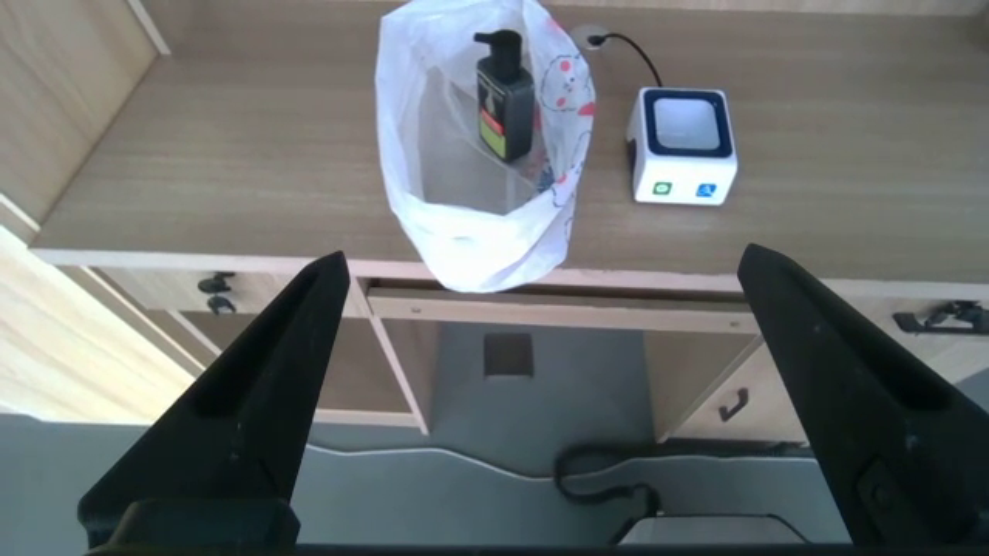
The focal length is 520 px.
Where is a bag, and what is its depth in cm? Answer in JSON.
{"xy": [513, 213], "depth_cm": 41.3}
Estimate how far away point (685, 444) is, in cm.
113.0
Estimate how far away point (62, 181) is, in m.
0.566
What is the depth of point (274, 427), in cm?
8.8
